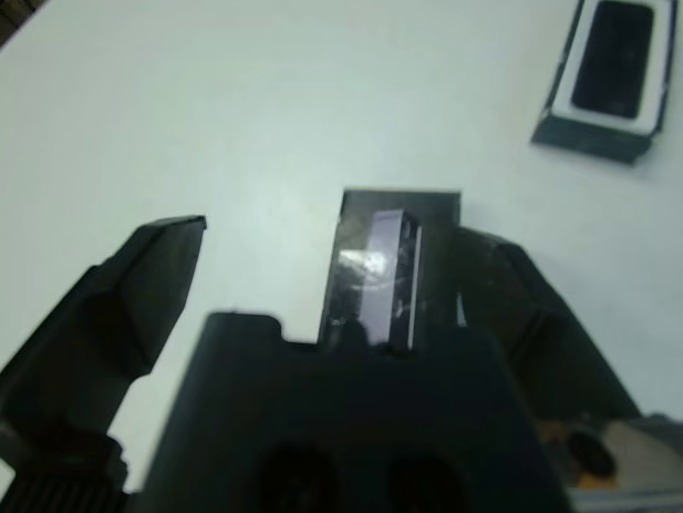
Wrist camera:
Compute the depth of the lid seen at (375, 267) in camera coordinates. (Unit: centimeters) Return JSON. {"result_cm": 14.3}
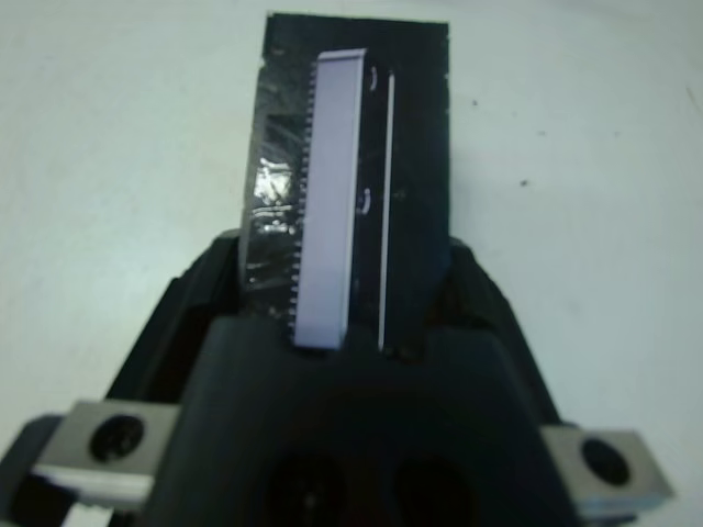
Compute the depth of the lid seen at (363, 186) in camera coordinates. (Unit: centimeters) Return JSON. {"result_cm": 9.0}
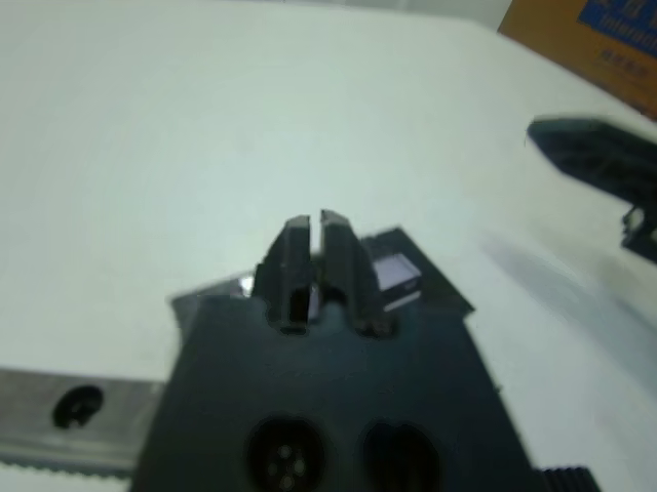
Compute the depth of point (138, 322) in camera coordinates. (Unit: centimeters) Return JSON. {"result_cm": 12.5}
